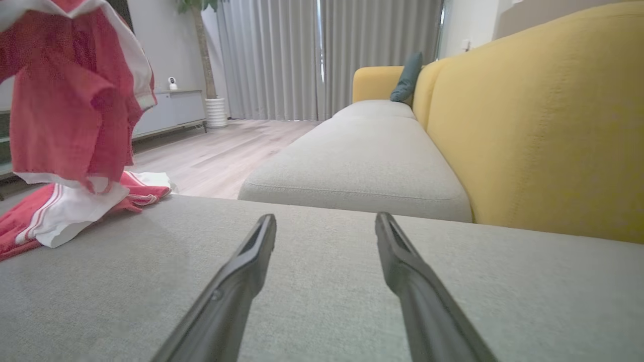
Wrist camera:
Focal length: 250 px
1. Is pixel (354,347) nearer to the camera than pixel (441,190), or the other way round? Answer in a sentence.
In the depth comparison of pixel (441,190) and pixel (354,347), the closer one is pixel (354,347).
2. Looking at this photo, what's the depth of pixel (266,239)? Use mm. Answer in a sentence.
Pixel (266,239) sits 94mm from the camera.
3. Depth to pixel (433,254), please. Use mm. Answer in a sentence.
Seen from the camera, pixel (433,254) lies at a depth of 273mm.
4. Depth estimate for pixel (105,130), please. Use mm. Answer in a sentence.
The distance between the camera and pixel (105,130) comes out to 309mm.
